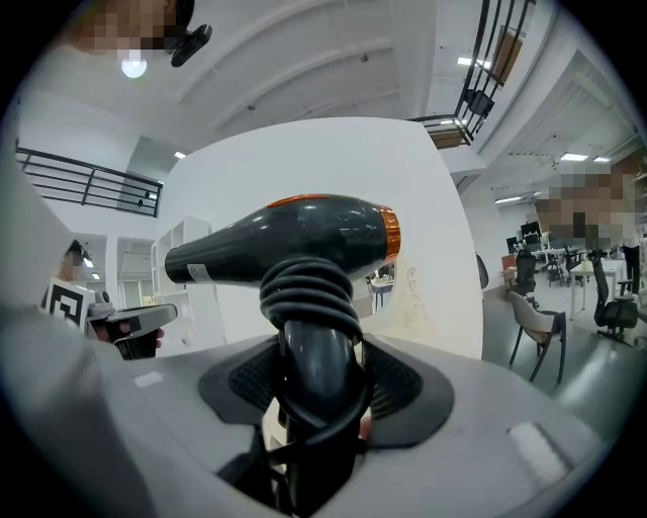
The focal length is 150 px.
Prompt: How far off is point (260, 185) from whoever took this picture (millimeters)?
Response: Somewhere near 1024 millimeters.

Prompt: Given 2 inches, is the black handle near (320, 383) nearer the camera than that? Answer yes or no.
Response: no

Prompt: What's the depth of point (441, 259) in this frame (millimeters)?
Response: Roughly 640 millimeters from the viewpoint.

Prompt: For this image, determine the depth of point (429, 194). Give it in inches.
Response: Depth: 26.7 inches.

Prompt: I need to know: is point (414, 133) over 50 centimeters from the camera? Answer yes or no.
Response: yes

